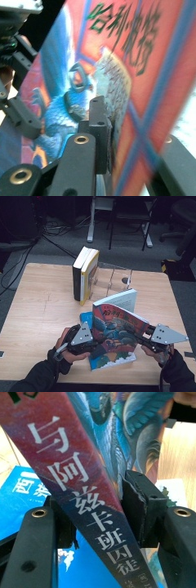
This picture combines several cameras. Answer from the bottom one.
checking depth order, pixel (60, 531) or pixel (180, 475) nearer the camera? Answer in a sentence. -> Pretty sure it's pixel (60, 531).
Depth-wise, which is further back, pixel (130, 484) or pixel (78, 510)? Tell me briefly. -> Pixel (130, 484).
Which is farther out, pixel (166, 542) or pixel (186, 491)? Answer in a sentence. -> The farther one is pixel (186, 491).
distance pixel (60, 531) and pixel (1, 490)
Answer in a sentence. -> It's about 191 millimeters.
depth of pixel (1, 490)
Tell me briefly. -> Estimated at 236 millimeters.
